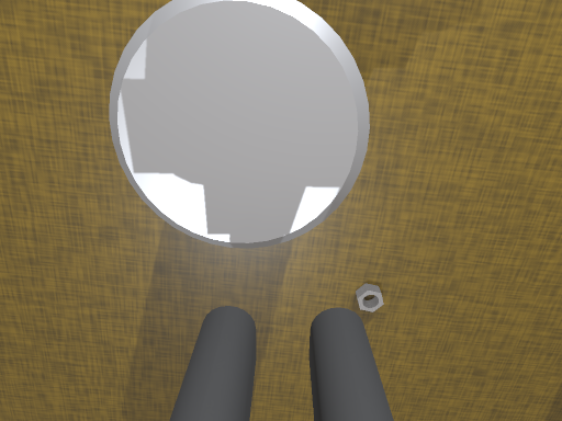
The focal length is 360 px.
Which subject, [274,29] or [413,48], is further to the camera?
[413,48]

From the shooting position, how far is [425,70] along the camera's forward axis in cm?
19.5

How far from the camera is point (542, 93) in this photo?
0.652 feet

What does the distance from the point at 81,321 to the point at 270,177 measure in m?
0.231

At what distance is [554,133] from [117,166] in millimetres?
255

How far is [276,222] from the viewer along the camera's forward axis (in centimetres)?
11.0

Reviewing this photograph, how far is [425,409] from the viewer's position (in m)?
0.293

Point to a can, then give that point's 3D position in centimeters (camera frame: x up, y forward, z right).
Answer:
(239, 118), at (2.5, 9.8, -1.1)

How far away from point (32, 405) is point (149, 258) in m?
0.181

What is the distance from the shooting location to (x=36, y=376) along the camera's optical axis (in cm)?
28.4

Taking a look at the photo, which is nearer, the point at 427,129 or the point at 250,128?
the point at 250,128

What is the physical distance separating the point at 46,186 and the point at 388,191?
0.688 feet

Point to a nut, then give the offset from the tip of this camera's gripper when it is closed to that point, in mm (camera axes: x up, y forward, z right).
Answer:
[371,303], offset (-30, 156, 62)

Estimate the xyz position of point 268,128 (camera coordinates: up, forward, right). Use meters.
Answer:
(0.022, 0.099, -0.003)

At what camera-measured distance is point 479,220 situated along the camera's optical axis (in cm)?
22.8

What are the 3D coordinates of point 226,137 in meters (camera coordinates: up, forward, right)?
(0.020, 0.100, -0.015)

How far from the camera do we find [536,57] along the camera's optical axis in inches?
7.56

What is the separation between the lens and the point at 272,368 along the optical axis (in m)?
0.278

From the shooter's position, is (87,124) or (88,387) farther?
(88,387)
